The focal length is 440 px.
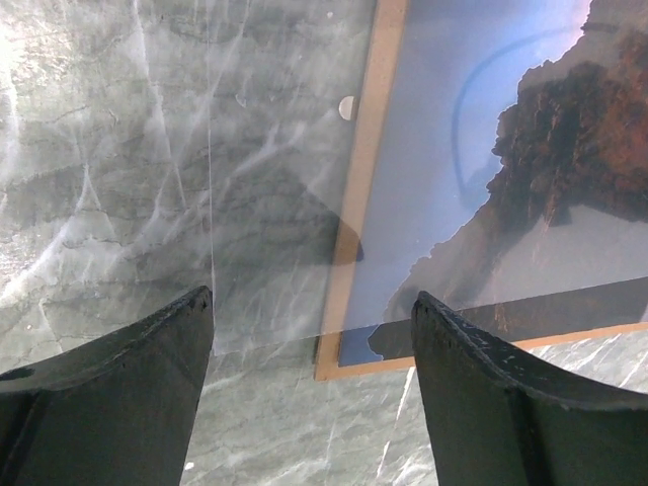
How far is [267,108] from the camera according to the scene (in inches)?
5.24

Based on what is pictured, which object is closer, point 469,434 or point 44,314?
point 469,434

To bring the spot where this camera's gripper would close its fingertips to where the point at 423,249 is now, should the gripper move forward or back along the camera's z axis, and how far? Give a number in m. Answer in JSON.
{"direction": "forward", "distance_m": 0.025}

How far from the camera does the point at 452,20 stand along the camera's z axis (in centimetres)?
14.0

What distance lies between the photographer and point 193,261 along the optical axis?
0.145m

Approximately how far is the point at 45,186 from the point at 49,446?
0.082 meters

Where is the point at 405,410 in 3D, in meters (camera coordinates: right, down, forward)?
(0.042, 0.085, 0.221)

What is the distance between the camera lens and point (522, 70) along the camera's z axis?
0.157 meters

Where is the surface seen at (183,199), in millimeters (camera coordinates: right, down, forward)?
(-43, -13, 136)

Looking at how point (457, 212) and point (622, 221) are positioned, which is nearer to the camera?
point (457, 212)

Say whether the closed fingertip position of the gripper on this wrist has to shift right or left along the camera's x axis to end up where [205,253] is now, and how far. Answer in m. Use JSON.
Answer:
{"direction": "left", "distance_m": 0.036}

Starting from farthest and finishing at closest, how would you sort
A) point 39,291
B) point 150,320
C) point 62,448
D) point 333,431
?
point 333,431, point 39,291, point 150,320, point 62,448

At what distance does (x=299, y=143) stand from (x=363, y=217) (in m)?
0.036

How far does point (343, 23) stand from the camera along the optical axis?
0.428 ft

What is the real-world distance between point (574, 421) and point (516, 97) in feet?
0.464

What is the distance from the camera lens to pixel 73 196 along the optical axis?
12.4cm

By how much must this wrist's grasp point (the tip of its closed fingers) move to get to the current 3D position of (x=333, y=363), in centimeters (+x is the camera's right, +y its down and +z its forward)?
(0.8, 3.2, 3.4)

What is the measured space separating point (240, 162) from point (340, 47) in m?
0.047

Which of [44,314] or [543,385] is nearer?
[543,385]

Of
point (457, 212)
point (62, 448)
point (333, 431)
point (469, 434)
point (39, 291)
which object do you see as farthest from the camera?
point (333, 431)

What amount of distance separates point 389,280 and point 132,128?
0.107 m

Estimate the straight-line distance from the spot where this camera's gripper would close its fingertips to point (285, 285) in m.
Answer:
0.017

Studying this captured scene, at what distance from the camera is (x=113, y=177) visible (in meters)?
0.126

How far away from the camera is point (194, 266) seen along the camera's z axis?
0.146 metres

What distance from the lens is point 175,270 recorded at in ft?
0.473

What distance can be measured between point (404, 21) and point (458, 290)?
0.111 metres

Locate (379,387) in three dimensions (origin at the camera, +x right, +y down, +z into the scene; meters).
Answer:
(0.026, 0.068, 0.206)
